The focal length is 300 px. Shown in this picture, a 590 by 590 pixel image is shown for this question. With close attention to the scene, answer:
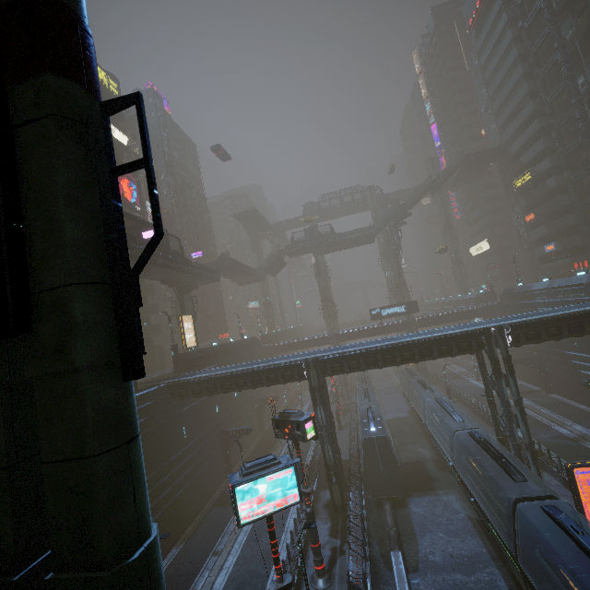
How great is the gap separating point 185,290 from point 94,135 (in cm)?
3709

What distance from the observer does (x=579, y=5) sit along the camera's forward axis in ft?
125

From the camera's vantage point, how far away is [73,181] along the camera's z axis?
3.40 meters

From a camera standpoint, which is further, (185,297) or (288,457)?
(185,297)

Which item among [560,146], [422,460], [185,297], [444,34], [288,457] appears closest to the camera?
[288,457]

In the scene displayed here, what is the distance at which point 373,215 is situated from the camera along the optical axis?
73.1 m

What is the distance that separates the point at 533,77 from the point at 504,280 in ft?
125

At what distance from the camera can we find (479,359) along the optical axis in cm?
2378

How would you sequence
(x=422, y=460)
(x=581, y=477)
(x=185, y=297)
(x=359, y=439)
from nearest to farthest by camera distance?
(x=581, y=477) < (x=422, y=460) < (x=359, y=439) < (x=185, y=297)

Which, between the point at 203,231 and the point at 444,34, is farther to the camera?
the point at 444,34

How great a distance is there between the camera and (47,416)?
321 centimetres

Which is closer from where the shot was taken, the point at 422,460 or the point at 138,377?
the point at 138,377

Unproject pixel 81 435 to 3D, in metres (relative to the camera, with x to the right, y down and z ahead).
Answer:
(-2.25, 1.48, 3.11)

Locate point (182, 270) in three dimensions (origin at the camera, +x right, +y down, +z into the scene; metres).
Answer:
(-12.96, -2.80, 33.84)

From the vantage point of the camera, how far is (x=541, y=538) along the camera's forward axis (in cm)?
1216

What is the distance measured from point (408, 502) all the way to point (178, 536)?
18648 millimetres

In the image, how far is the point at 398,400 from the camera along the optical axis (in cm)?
5003

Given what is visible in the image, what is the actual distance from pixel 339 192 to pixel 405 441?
205 ft

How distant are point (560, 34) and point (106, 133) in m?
60.0

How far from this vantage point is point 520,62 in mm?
44750

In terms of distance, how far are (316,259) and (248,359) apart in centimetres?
2739

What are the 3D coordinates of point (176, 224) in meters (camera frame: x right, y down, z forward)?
(-20.98, -12.49, 52.25)

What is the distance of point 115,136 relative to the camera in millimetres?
41938
